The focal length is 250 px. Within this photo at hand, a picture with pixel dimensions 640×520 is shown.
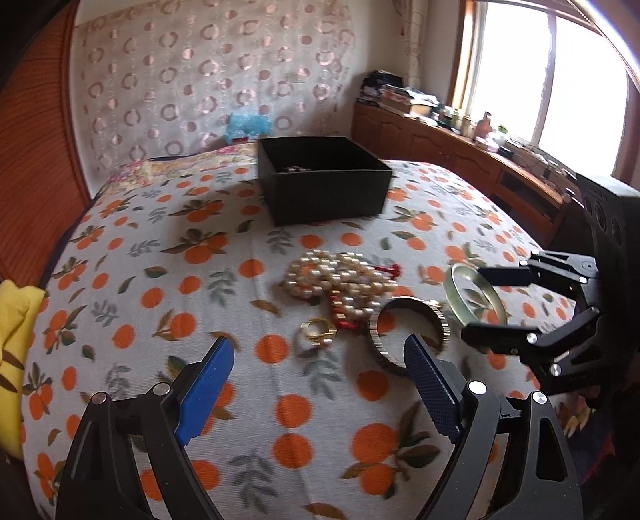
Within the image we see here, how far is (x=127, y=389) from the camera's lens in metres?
0.109

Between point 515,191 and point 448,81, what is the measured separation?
3.875 feet

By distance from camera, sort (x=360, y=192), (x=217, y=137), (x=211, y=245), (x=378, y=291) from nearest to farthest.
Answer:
(x=378, y=291) < (x=211, y=245) < (x=360, y=192) < (x=217, y=137)

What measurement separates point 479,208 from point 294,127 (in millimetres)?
1970

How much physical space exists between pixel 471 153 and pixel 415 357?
58.28 inches

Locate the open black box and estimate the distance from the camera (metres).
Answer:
[324,180], 0.215 metres

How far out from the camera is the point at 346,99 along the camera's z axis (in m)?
1.832

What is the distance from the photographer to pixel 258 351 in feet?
0.481

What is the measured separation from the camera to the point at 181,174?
98.8 cm

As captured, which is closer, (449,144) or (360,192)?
(360,192)

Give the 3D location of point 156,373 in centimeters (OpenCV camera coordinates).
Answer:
(-10.5, 6.5, 12.3)

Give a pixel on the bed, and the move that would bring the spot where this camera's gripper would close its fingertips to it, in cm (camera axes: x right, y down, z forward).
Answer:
(131, 280), offset (-16.6, -2.7, 4.1)

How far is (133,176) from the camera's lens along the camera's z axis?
2.970ft

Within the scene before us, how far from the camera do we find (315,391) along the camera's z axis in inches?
5.20

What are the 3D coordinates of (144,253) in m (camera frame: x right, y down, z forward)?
(-0.171, -0.018, 0.195)

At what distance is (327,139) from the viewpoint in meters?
0.302

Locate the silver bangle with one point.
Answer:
(377,338)

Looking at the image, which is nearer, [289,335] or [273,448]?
[273,448]

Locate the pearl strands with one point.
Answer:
(340, 280)

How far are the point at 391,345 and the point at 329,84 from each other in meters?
2.254

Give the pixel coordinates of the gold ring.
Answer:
(318, 329)

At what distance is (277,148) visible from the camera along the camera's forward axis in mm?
289
